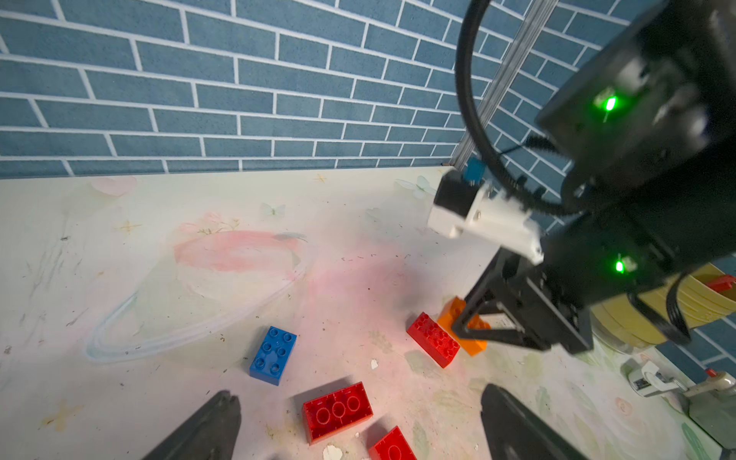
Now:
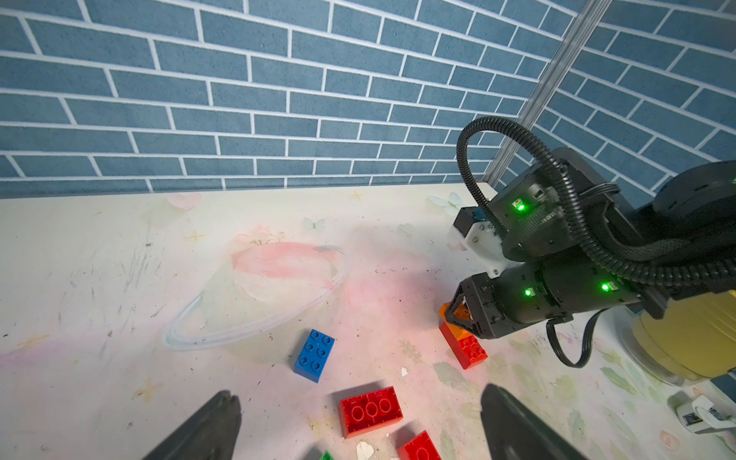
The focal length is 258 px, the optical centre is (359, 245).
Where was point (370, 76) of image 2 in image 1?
[330, 45]
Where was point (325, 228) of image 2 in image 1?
[286, 215]
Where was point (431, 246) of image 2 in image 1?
[400, 230]
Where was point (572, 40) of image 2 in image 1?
[533, 20]
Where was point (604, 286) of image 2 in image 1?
moved
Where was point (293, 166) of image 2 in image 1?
[248, 146]
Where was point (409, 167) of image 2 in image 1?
[376, 149]
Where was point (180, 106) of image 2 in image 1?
[98, 69]
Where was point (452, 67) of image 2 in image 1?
[417, 41]
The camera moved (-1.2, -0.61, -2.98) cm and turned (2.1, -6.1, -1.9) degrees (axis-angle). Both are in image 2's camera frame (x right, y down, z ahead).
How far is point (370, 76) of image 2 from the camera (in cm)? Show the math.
Same point in image 1: (330, 45)
Lens distortion: small, but non-square pixels can throw off triangulation
Depth ≈ 48.3 cm
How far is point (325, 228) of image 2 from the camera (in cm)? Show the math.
Same point in image 1: (286, 215)
Lens distortion: small
Corrected for the turn = (286, 215) rotated by (-2.1, 6.1, 1.9) degrees = (316, 223)
Disparity in x = 316 - 325 = -9 px, too small to triangulate
Depth ≈ 48.1 cm
